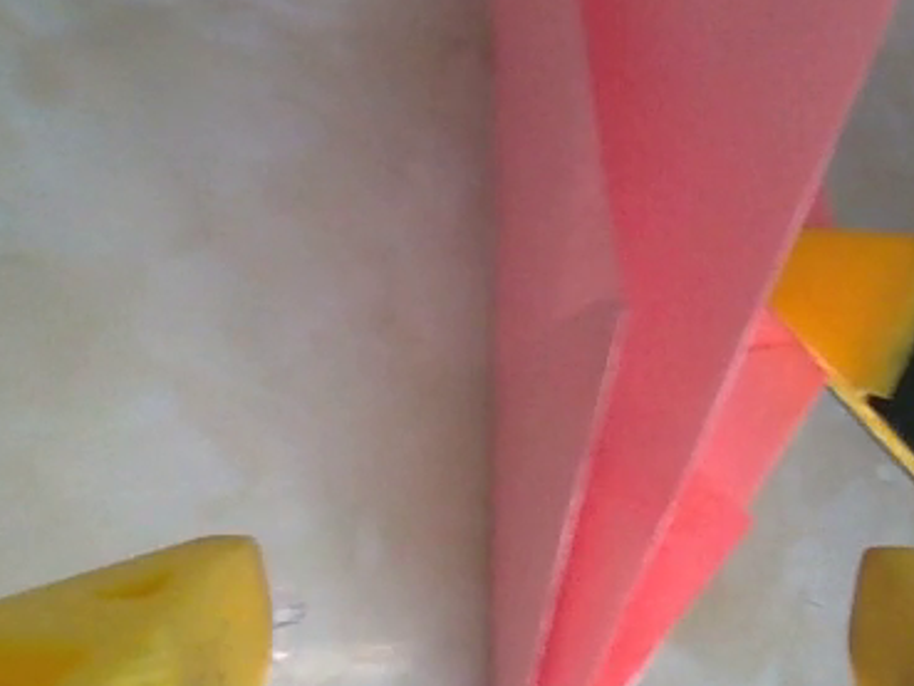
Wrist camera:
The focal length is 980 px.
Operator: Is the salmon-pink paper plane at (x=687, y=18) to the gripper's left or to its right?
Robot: right
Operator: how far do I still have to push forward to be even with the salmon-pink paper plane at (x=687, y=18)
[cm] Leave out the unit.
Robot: 8.5
